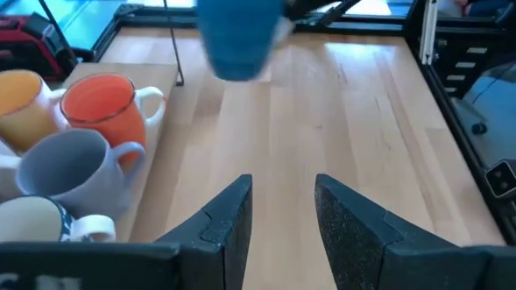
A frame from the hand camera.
(1) If someone said the handle at [93, 224] is to the right of the yellower mug at [15, 100] in this photo, would they be right?
Solution: yes
(2) Which side of the yellower mug at [15, 100], left or right, should a spoon go if it must sit between the yellower mug at [15, 100] and the handle at [93, 224] in the picture?
Solution: right
